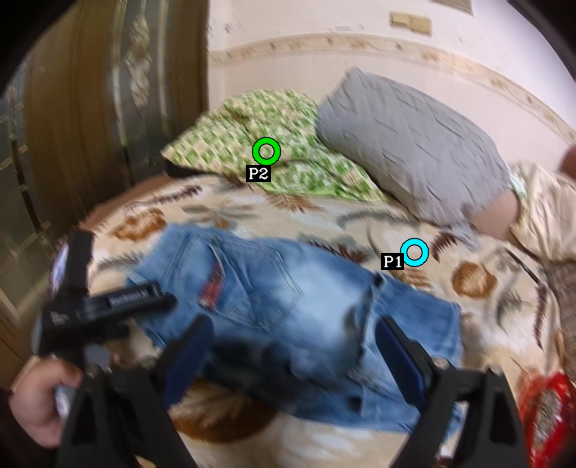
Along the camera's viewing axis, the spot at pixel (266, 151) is 522 mm out.
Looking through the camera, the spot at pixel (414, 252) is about 386 mm away.
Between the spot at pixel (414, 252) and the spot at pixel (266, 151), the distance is 421 mm.
